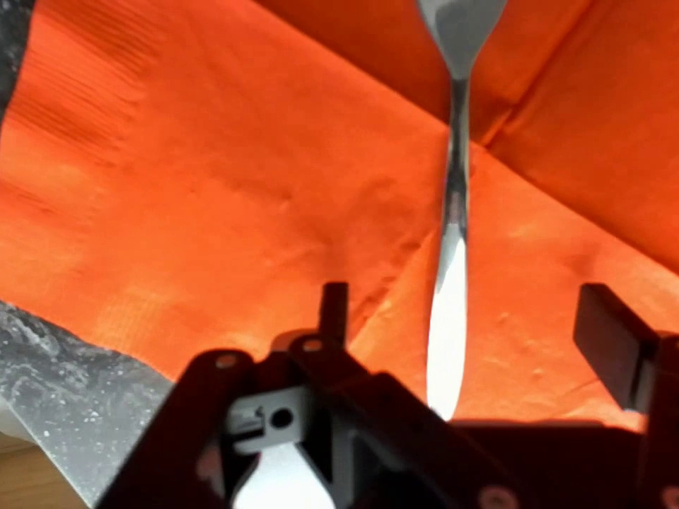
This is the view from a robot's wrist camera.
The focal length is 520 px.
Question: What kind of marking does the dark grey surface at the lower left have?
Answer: Light speckles and mottling

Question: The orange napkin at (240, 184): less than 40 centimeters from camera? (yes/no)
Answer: yes

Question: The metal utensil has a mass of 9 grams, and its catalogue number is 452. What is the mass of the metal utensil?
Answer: The metal utensil has a mass of 9 grams.

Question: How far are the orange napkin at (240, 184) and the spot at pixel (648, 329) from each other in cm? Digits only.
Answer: 11.9

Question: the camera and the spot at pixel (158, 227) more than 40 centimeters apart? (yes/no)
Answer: no

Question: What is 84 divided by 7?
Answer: 12

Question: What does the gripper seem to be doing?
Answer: It seems to be reaching to pick up or place a piece of cutlery.

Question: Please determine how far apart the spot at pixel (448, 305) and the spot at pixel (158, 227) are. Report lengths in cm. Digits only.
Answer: 9.6

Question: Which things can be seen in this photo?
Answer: A metal utensil, orange napkin material, a speckled grey surface and a black gripper are in view.

